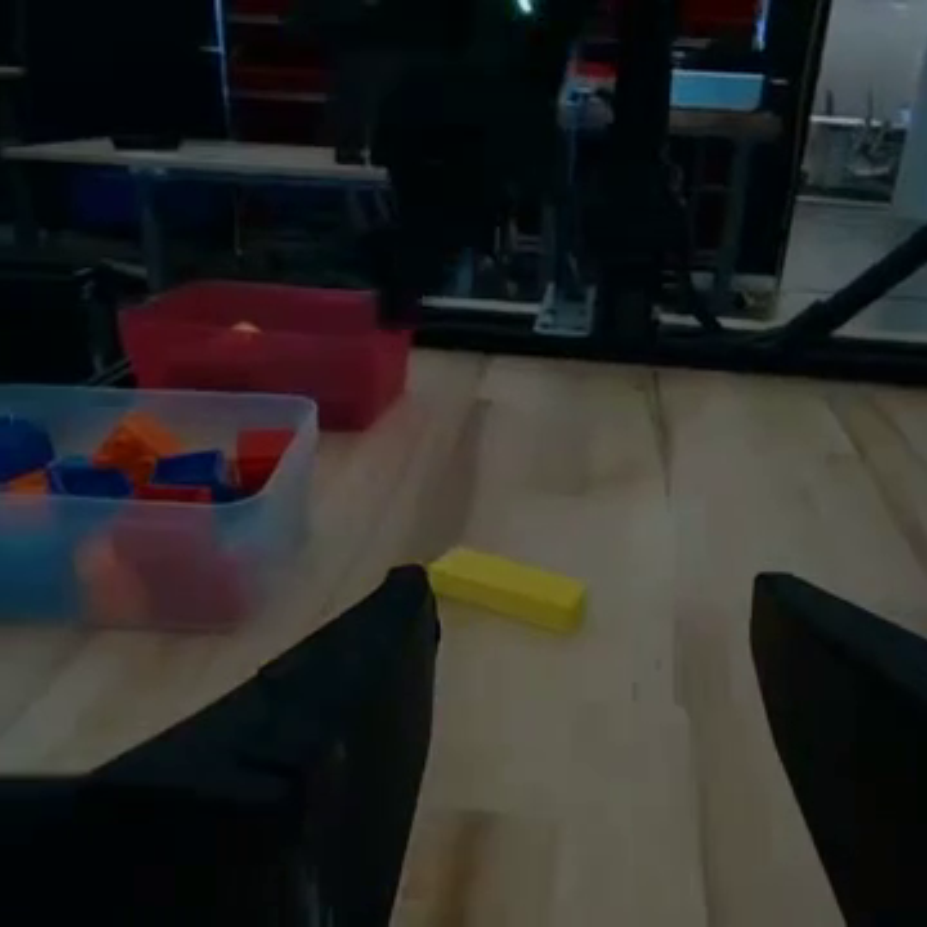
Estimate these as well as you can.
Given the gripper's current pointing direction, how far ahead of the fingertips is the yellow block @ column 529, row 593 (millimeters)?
242mm
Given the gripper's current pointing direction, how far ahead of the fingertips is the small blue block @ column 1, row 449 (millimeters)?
297mm
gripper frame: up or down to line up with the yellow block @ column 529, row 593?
down
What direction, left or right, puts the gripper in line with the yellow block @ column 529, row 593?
left
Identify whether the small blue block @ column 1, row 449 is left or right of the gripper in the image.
left
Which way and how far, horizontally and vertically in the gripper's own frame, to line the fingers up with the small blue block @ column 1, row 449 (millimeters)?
left by 278mm, then down by 76mm
